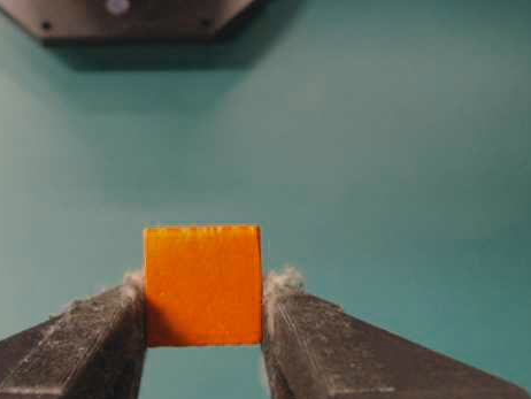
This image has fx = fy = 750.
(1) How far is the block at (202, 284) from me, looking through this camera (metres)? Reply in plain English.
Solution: From the lens, the block at (202, 284) is about 0.155 m away.
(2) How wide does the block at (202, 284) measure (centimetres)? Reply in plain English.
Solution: A gripper closing on the block at (202, 284) needs an opening of about 2.5 cm.
